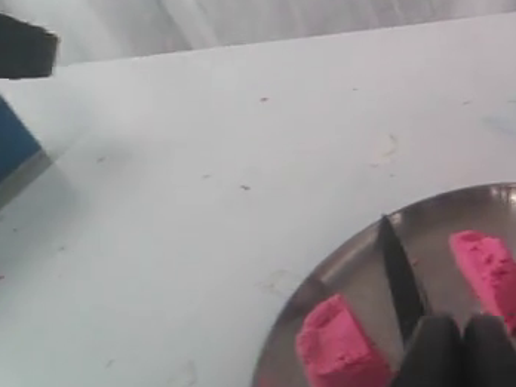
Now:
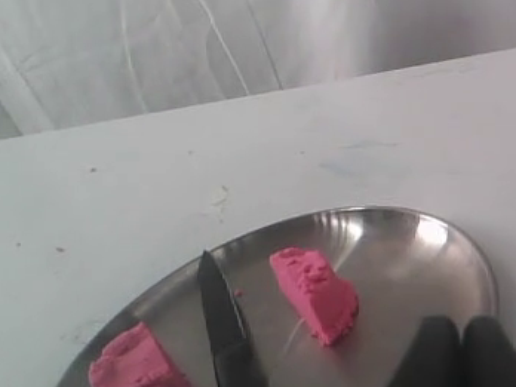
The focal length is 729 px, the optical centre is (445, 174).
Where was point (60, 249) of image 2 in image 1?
[244, 187]
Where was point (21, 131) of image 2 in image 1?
[189, 42]
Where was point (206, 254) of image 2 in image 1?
[385, 219]
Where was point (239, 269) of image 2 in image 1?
[416, 235]
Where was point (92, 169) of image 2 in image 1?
[263, 97]
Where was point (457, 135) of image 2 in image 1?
out of view
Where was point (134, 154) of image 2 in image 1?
[300, 84]
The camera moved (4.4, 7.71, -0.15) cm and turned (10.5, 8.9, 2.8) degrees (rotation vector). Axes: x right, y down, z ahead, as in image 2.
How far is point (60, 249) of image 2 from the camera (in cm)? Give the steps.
In image 1: (244, 187)
Lens distortion: small
Corrected for the turn = (244, 187) rotated by (-10.5, -8.9, -2.8) degrees = (114, 341)
Parallax in y = 341 − 249 = 92 px
Pixels from centre = 341 − 174 = 167 px
Depth = (focal length × move down − pixels from centre × move ahead) / parallax = (729 × 7.71 − 167 × (-0.15)) / 92 = (5620.59 − (-25.05)) / 92 = 5645.64 / 92 = 61.4 cm
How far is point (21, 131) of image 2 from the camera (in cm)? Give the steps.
In image 1: (189, 42)
Lens distortion: too large to triangulate
Estimated depth ≈ 106.3 cm
